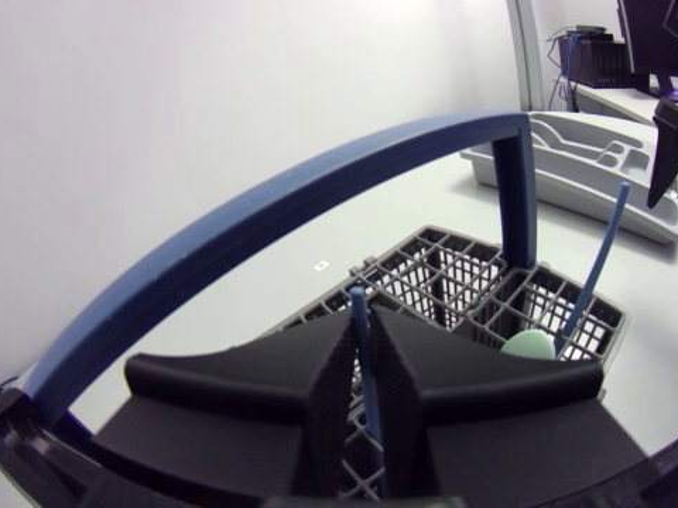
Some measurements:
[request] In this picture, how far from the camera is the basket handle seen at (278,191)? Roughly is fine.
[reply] ~3 in.
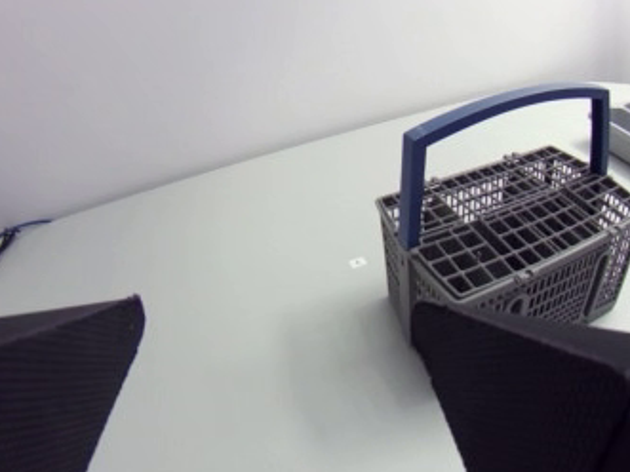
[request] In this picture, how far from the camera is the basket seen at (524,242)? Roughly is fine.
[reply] ~12 in.
